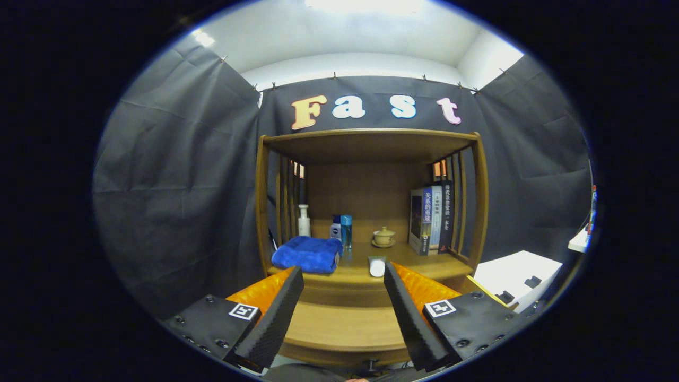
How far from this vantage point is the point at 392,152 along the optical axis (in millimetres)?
547

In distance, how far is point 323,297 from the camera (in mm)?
430

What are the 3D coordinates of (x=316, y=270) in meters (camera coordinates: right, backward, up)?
(-0.066, -0.380, -0.200)

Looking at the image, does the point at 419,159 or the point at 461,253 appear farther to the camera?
the point at 419,159

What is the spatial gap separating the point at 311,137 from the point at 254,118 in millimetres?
1239

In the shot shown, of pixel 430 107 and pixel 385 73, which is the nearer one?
pixel 430 107

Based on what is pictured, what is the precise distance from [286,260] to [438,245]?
0.467m

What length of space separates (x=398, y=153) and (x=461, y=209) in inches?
11.62

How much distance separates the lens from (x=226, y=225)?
81.6cm

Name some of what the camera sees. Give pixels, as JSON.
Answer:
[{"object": "small dark knob", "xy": [373, 365]}]

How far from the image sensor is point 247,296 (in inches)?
3.17

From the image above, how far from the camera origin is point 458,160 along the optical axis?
451 millimetres

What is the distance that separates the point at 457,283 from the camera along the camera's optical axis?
351mm

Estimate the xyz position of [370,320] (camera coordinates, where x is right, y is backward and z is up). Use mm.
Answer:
(63, -317, -342)

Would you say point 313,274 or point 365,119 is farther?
point 365,119

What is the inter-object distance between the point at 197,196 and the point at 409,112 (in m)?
1.491

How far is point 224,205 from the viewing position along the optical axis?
32.26 inches

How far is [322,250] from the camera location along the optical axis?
1.481 feet
